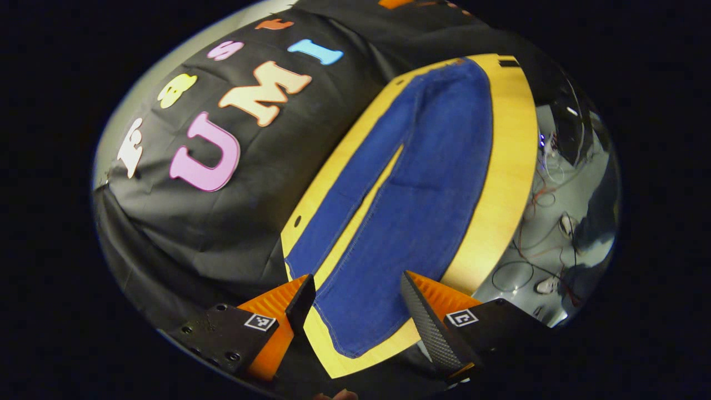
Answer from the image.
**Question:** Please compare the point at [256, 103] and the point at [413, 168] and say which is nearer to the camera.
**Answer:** the point at [413, 168]

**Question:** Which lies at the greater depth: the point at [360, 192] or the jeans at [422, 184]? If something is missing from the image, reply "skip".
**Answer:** the point at [360, 192]

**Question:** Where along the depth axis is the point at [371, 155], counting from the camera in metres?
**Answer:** ~0.471 m

